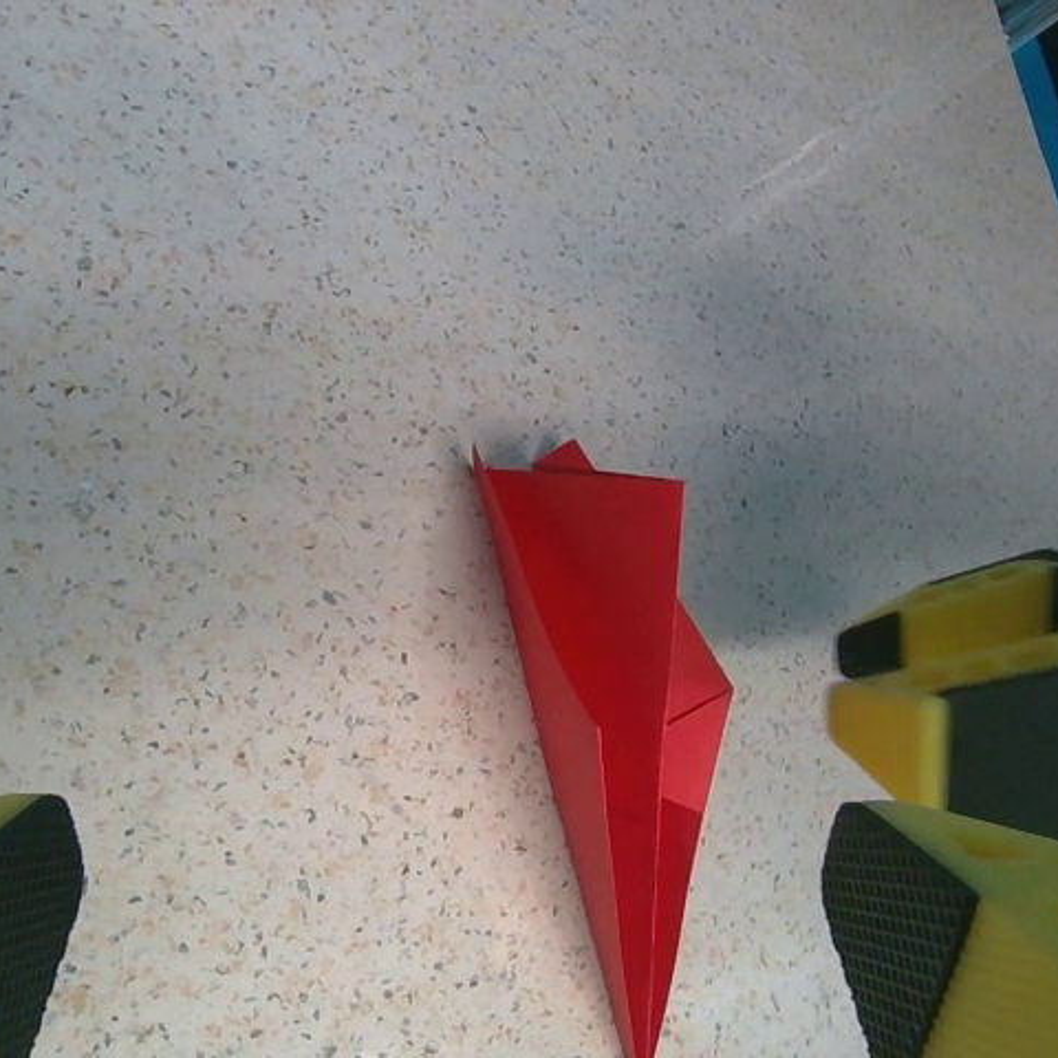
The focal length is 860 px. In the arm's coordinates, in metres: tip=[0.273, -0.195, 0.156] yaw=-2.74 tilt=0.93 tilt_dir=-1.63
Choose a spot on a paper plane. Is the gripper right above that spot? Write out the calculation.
Paper plane: at (616, 684)
Where the gripper would land: (152, 826)
Gap right in the picture ≈ 0.115 m
Gap up in the picture ≈ 0.039 m
Picture right, in the arm's axes = (cos(yaw), sin(yaw)) = (cos(-2.74), sin(-2.74)) = (-0.920, -0.391)
Picture up, in the arm's axes = (-sin(yaw), cos(yaw)) = (0.391, -0.920)
Move = gap right × picture right + gap up × picture up = 0.115 × (-0.920, -0.391) + 0.039 × (0.391, -0.920) = (-0.091, -0.081) m
Target = tip + move = (0.273, -0.195) + (-0.091, -0.081) = (0.182, -0.276) m
Length of the move = √((-0.091)² + (-0.081)²) = 0.122 m
Lined up (within 0.02 m)? 0.122 ≥ 0.02, so no
